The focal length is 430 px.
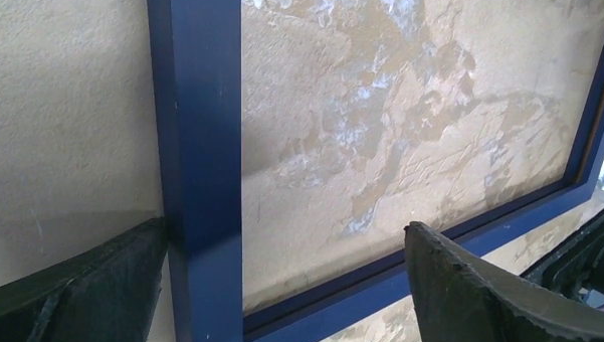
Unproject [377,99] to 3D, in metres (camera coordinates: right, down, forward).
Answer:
(0.033, -0.032, 0.190)

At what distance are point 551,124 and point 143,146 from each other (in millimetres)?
281

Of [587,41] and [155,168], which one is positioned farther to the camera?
[587,41]

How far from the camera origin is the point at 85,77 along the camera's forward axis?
0.393 feet

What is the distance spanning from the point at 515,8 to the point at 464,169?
0.303 ft

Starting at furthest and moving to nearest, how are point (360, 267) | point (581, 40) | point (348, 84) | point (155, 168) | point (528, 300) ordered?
1. point (581, 40)
2. point (360, 267)
3. point (348, 84)
4. point (155, 168)
5. point (528, 300)

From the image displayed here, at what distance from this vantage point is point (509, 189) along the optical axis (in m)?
0.299

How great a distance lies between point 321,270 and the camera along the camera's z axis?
21.1 cm

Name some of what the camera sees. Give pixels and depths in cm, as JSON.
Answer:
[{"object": "blue rail", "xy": [202, 113], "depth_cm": 13.3}]

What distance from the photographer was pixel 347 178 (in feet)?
0.648

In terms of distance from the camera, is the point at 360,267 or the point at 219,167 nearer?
the point at 219,167

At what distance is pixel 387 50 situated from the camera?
183 mm

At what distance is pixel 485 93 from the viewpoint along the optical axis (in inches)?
9.40

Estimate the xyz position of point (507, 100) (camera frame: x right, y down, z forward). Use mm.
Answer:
(122, -42, 254)

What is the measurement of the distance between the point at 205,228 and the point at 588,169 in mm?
337

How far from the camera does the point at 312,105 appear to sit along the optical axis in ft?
0.558

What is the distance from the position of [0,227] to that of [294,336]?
5.13 inches

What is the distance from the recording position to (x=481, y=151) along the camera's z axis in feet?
0.848
